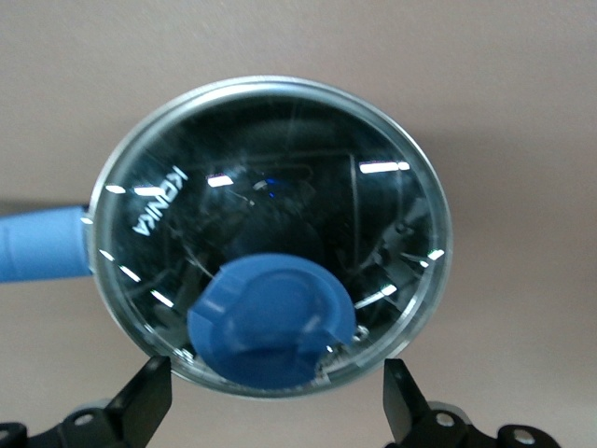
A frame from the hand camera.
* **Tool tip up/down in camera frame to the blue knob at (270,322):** up
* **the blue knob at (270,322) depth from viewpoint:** 12.1 cm
